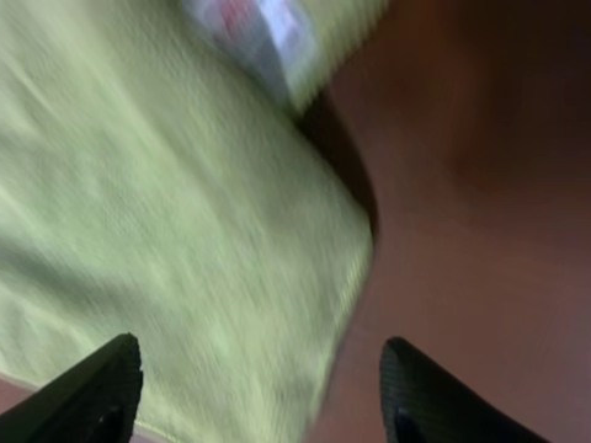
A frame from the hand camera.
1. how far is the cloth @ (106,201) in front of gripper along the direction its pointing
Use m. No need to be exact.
0.07 meters
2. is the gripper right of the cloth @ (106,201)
yes
